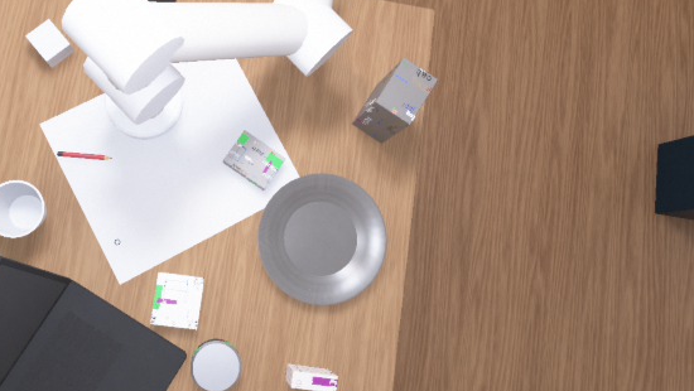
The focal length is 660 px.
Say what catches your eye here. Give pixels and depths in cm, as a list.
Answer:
- box (254, 160): 115.0 cm

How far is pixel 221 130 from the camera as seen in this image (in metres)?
1.171

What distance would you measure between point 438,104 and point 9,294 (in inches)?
58.33

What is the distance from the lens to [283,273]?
1157mm

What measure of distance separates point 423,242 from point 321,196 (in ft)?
3.027

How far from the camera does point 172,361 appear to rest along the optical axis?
1105mm

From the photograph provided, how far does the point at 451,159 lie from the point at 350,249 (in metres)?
0.986

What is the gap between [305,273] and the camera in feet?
3.857

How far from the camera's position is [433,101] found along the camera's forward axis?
83.23 inches

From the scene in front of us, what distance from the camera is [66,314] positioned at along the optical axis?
1.074 m

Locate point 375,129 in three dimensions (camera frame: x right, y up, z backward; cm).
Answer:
(5.0, 11.7, -117.7)

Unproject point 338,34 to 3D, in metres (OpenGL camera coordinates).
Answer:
(-0.012, 0.246, -1.007)

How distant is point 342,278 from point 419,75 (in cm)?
37.7

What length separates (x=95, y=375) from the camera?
1.075 metres

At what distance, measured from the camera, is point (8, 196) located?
1.052m
